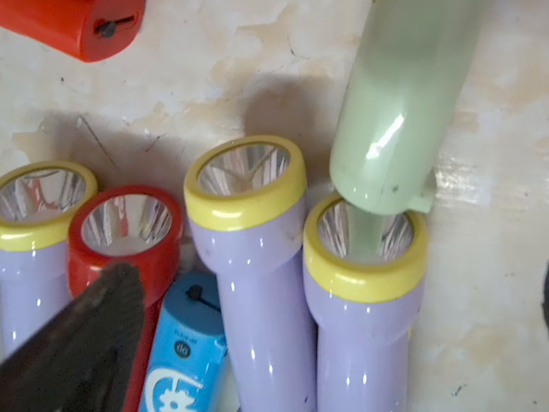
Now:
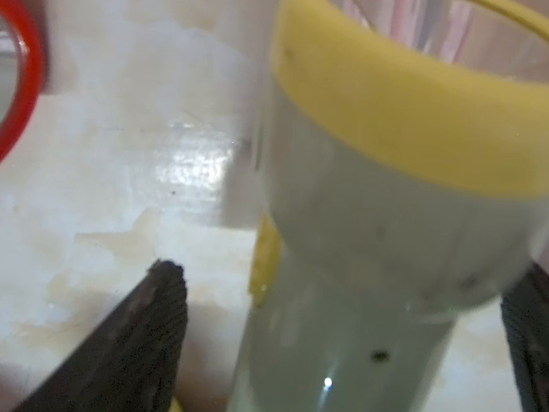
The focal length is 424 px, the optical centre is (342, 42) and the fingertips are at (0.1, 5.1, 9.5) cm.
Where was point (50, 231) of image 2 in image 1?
[219, 26]
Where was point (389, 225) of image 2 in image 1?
out of view
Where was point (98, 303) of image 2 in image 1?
[244, 81]
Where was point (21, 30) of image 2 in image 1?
out of view
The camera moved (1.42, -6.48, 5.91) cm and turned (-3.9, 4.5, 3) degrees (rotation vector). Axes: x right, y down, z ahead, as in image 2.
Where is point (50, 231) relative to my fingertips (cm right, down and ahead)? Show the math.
In image 1: (219, 26)
Lens distortion: small
Corrected for the turn = (219, 26) rotated by (3.9, -4.5, -3) degrees = (180, 4)
Disparity in y = 4 - 231 = -227 px
Pixels from centre = 4 - 42 = -38 px
Depth = (focal length * move down - pixels from centre * move ahead) / disparity = (424 * (-6.48) - (-38) * 5.91) / (-227) = (-2747.52 - (-224.58)) / (-227) = -2522.94 / (-227) = 11.1 cm
Right of the camera: about -7.7 cm
Down from the camera: about 4.6 cm
Offset = (right, down, depth) - fingertips = (-7.7, 4.6, 11.1) - (0.1, 5.1, 9.5) = (-7.8, -0.5, 1.6) cm
Between the fingers? no
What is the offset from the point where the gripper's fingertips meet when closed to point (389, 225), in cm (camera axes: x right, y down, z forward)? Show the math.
In image 1: out of view, so can't triangulate
Estimated depth: about 4.8 cm
Right of the camera: about 0.5 cm
Down from the camera: about 1.9 cm
Offset = (right, down, depth) - fingertips = (0.5, 1.9, 4.8) - (0.1, 5.1, 9.5) = (0.4, -3.2, -4.7) cm
Between the fingers? no
